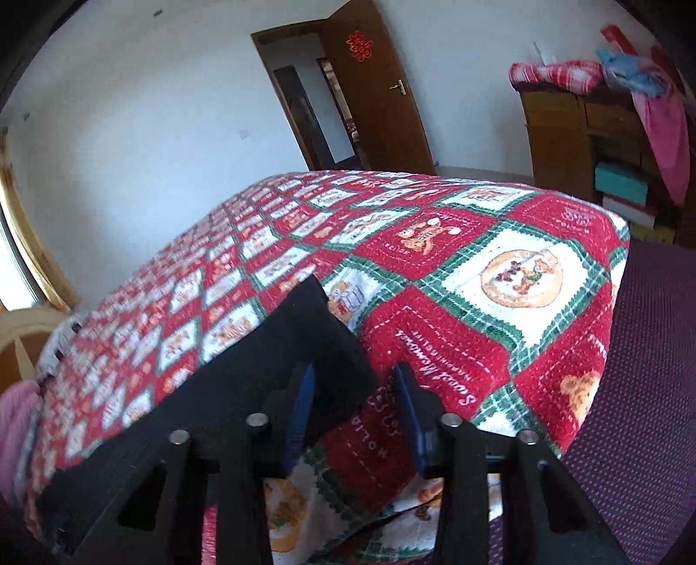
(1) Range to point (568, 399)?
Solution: The camera sees point (568, 399) at a depth of 93 millimetres.
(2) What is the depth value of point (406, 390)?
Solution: The distance from the camera to point (406, 390) is 89 millimetres.
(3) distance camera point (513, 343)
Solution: From the lens, point (513, 343) is about 108 millimetres away.
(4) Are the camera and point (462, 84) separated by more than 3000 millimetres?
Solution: nope
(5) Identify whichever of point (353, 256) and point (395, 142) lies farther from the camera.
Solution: Measured from the camera, the farther of point (353, 256) and point (395, 142) is point (395, 142).
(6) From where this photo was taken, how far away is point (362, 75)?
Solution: Point (362, 75) sits 1962 millimetres from the camera.
